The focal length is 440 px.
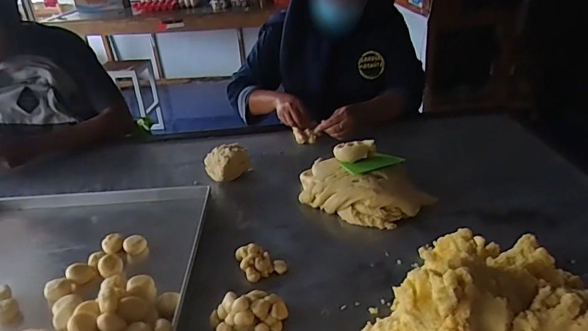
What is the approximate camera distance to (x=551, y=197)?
35.93 inches

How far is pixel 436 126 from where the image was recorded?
1.262 meters

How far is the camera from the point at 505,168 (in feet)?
3.422

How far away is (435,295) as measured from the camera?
445 millimetres

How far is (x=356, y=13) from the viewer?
4.145ft

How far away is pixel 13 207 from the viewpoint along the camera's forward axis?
3.119 ft

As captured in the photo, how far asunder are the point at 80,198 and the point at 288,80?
0.661 metres

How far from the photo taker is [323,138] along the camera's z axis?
3.842ft

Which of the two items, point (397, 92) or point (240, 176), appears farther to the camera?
point (397, 92)

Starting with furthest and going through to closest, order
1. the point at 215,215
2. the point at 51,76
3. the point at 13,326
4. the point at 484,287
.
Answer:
the point at 51,76
the point at 215,215
the point at 13,326
the point at 484,287

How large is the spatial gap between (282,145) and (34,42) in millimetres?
755

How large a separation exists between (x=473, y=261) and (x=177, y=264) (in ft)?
1.676

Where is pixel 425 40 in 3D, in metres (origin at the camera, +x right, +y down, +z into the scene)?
(0.657, -0.620, 2.204)

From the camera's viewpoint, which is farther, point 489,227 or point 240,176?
point 240,176

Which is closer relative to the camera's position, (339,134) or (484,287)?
(484,287)

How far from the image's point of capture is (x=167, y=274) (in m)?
0.771

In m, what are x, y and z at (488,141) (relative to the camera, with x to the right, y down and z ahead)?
(0.481, -0.059, 1.094)

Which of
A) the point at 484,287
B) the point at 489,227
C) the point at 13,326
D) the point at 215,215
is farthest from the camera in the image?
the point at 215,215

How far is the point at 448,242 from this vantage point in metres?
0.512

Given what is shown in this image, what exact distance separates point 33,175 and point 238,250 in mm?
687

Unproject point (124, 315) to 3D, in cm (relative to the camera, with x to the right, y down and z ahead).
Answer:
(-23.9, 21.2, 62.5)

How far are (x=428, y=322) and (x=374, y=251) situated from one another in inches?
11.98

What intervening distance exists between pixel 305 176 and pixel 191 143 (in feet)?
1.334
